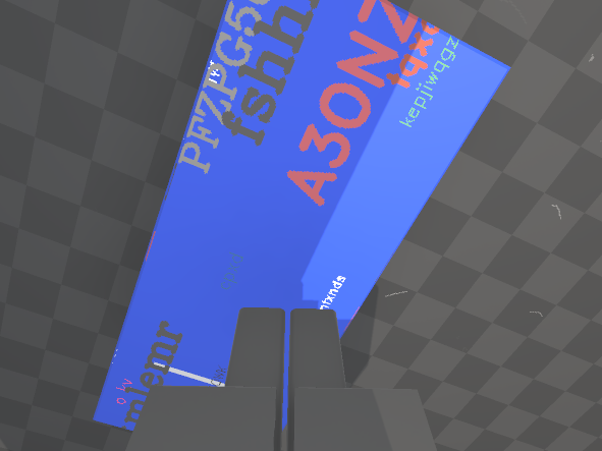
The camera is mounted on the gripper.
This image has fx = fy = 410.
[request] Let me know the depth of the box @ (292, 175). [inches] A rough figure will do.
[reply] about 4 inches
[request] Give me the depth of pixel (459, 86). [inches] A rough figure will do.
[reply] about 4 inches
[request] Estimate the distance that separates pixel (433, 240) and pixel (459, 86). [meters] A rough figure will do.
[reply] about 0.09 meters
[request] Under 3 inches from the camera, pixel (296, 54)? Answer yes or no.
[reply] no
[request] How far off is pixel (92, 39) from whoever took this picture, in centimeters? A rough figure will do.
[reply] about 14 centimeters
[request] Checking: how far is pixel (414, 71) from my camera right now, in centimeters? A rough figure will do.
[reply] about 10 centimeters
